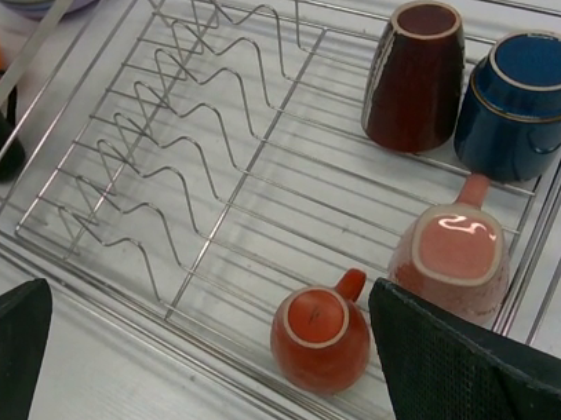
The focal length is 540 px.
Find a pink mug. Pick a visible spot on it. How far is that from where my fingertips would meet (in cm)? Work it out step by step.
Where the fingertips would meet: pixel (205, 274), depth ≈ 14.9 cm
Pink mug: pixel (450, 259), depth ≈ 27.3 cm
Ahead = object depth - fingertip depth = 27.3 - 14.9 = 12.4 cm
Right of the fingertips ≈ 12.2 cm
Down from the fingertips ≈ 0.7 cm
Distance = √(ahead² + right² + down²) = √(12.4² + 12.2² + 0.7²) = 17.4 cm
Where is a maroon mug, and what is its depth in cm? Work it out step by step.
Pixel: (415, 76)
Opposite edges: (403, 152), (428, 1)
Apparent size = √((428 - 403)² + (152 - 1)²) = 153 px
Physical size ≈ 9.9 cm
Distance = focal length × physical size / apparent size = 540 × 9.9 / 153 = 34.9 cm
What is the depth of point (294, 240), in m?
0.423
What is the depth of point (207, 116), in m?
0.491
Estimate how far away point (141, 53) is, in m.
0.545
